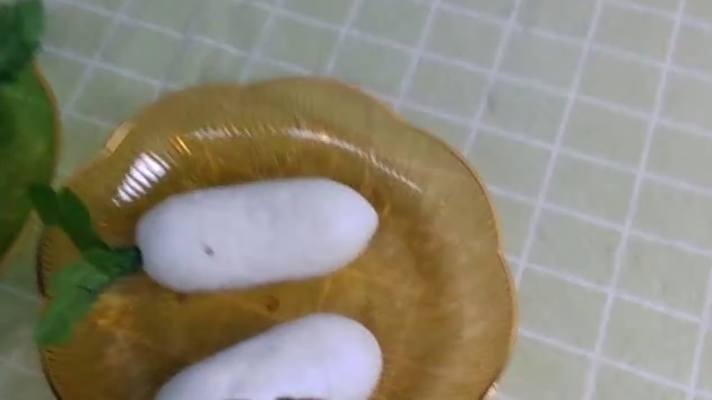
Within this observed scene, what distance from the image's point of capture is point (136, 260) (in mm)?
530

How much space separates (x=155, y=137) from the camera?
1.891ft

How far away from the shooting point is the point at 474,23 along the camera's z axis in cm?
66.3

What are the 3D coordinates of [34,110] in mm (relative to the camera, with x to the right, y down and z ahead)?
(-187, -53, 583)

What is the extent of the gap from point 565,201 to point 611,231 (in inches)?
1.17

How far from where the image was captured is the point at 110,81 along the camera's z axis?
0.632 m

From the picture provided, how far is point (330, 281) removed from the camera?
1.868 feet

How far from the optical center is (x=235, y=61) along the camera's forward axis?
2.108 feet

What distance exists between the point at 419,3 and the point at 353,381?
27.9 centimetres

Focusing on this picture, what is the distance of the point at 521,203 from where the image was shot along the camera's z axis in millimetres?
600

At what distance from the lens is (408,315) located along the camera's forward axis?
56.1 centimetres

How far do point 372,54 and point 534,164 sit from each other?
4.78 inches

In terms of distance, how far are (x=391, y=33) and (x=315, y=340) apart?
0.240 meters

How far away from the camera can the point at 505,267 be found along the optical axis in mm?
539

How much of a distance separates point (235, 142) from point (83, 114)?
10.6 centimetres

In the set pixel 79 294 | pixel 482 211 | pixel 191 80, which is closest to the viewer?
pixel 79 294

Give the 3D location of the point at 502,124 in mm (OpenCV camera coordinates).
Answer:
(86, -45, 626)

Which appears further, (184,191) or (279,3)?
(279,3)

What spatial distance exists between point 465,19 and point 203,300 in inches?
9.88

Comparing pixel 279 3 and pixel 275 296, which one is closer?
pixel 275 296

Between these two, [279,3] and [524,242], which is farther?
[279,3]

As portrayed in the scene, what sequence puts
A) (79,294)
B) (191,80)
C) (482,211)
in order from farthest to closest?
1. (191,80)
2. (482,211)
3. (79,294)

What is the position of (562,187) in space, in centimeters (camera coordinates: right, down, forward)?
(11.7, -0.7, 60.6)
